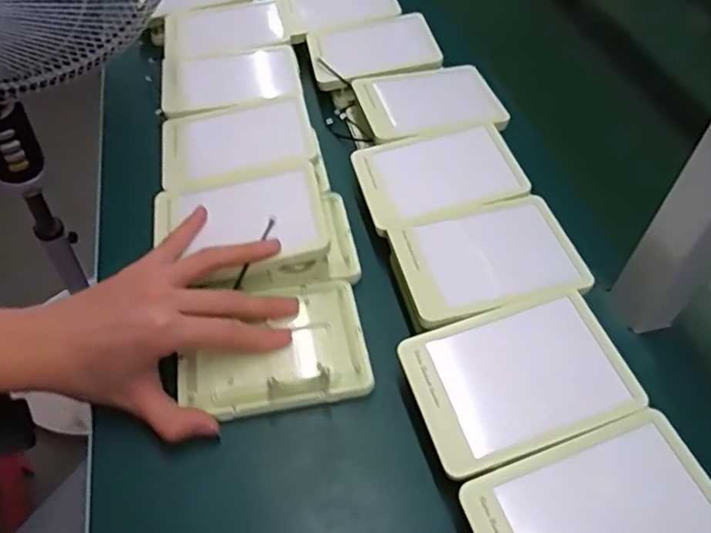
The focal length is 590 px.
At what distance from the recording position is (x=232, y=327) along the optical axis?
40.1 centimetres

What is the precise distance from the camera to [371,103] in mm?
576

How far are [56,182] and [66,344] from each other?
55.5cm

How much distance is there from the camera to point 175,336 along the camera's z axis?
377 millimetres

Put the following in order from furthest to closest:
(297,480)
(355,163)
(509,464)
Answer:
(355,163) > (297,480) > (509,464)

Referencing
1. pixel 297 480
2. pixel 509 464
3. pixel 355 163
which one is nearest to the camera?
pixel 509 464

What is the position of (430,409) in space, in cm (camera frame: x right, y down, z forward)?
(4.9, 9.3, 37.8)

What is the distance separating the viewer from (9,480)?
3.244 feet

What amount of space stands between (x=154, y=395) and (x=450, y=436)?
192 mm

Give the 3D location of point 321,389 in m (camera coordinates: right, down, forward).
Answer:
(-0.024, 0.086, 0.407)

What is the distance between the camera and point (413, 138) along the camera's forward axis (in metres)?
0.540

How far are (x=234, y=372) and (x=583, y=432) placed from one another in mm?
230

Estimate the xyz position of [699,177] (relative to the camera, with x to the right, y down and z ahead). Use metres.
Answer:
(0.216, -0.056, 0.365)

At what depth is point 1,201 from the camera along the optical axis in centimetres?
152.9

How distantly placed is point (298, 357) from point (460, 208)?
0.183m

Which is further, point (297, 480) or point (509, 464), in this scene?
point (297, 480)

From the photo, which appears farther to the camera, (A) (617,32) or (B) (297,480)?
(A) (617,32)

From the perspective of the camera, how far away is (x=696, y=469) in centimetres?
34.2

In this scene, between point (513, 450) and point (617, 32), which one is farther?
point (617, 32)

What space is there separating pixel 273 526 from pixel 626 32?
2.554ft

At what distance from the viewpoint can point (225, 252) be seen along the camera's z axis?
1.390 feet

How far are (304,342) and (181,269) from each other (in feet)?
0.331

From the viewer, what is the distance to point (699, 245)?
1.259 ft
